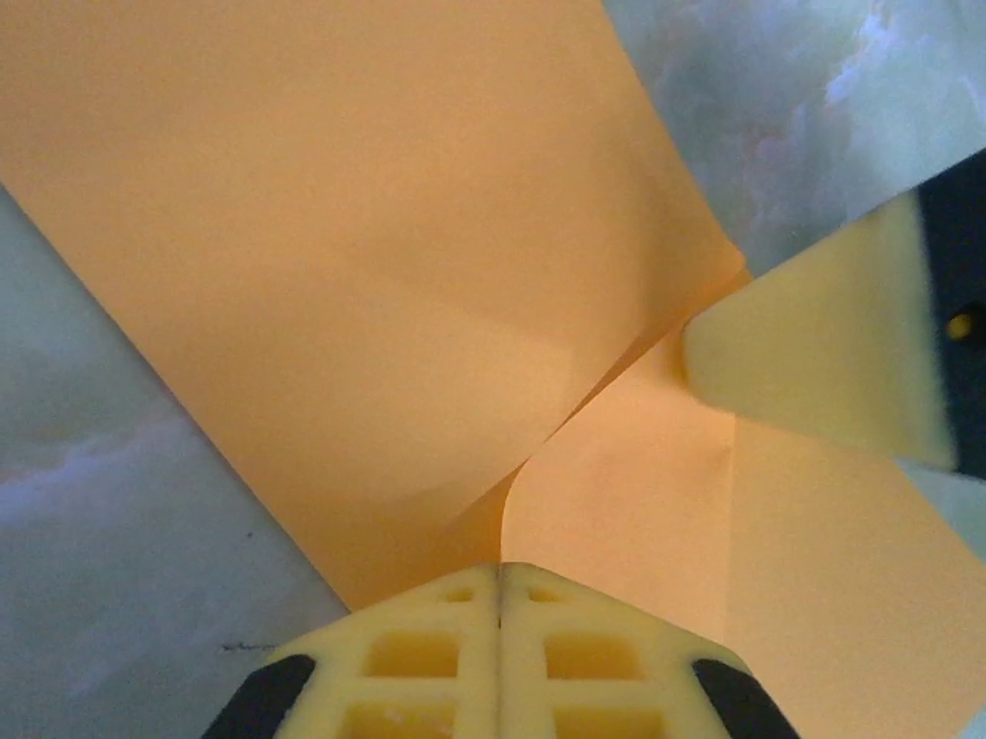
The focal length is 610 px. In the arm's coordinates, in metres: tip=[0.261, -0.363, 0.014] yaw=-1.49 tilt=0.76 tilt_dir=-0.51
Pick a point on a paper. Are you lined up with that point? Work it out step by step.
Paper: at (381, 230)
Going straight down, the gripper lands at: (495, 556)
Gap right in the picture ~ -0.021 m
Gap up in the picture ~ 0.049 m
Picture right, in the arm's axes = (cos(yaw), sin(yaw)) = (cos(-1.49), sin(-1.49)) = (0.081, -0.997)
Picture up, in the arm's axes = (-sin(yaw), cos(yaw)) = (0.997, 0.081)
Move = gap right * picture right + gap up * picture up = -0.021 * (0.081, -0.997) + 0.049 * (0.997, 0.081) = (0.047, 0.025) m
New position = tip + move = (0.261, -0.363) + (0.047, 0.025) = (0.308, -0.338) m
Length of the move = sqrt(0.047**2 + 0.025**2) = 0.053 m
Lined up (within 0.02 m)? 0.053 >= 0.02, so no
